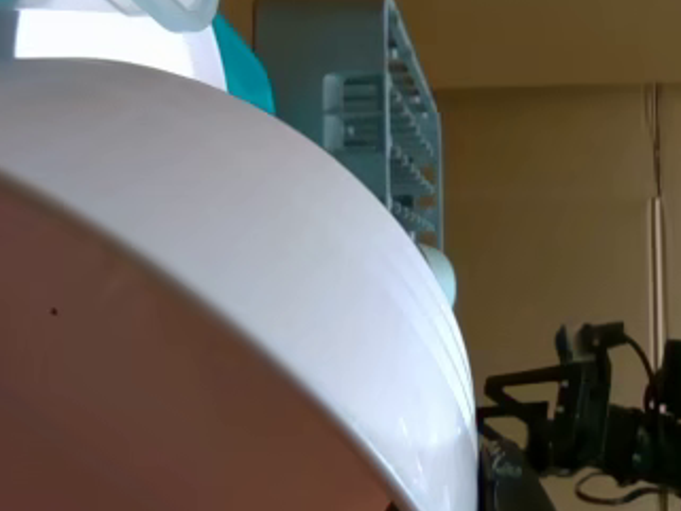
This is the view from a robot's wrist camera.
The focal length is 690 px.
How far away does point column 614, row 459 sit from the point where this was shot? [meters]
0.54 meters
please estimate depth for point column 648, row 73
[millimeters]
1000 millimeters
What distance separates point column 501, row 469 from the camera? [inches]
3 inches
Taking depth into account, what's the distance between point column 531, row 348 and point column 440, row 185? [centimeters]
33 centimeters
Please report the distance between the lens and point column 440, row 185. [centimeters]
96 centimeters
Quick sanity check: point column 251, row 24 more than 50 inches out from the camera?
No
